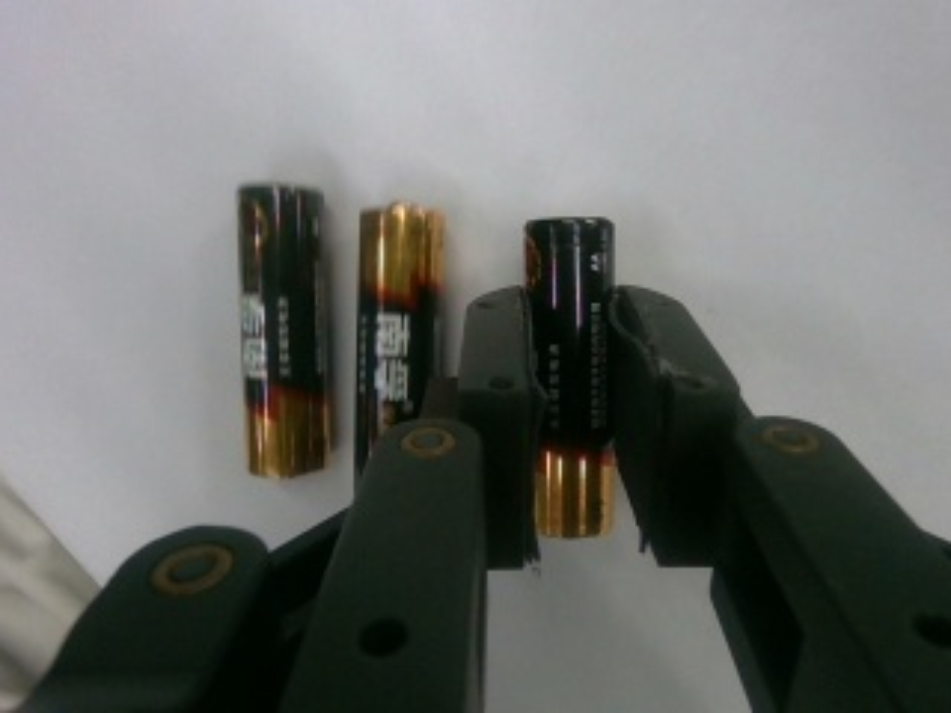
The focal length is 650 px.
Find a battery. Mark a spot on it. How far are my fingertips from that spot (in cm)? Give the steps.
Where the fingertips would meet: pixel (573, 393), depth ≈ 11.2 cm
Battery: pixel (280, 209), depth ≈ 10.9 cm
Ahead = object depth − fingertip depth = 10.9 − 11.2 = -0.3 cm
Right of the fingertips ≈ -5.0 cm
Down from the fingertips ≈ -3.1 cm
Distance = √(ahead² + right² + down²) = √((-0.3)² + (-5.0)² + (-3.1)²) = 5.9 cm
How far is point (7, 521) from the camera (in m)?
0.24
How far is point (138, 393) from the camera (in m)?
0.13
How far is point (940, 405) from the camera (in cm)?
11.3
